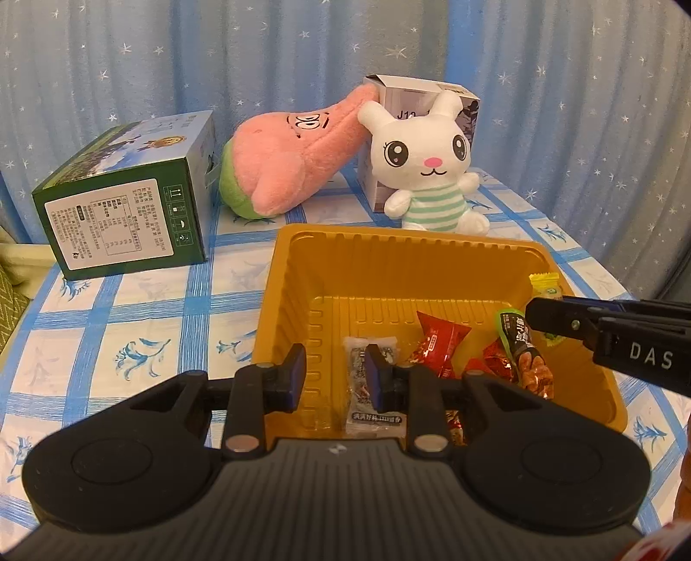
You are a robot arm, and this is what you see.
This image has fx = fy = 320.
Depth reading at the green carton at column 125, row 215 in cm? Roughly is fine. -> 28
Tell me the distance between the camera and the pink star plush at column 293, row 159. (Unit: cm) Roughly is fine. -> 36
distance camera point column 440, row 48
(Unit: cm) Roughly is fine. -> 47
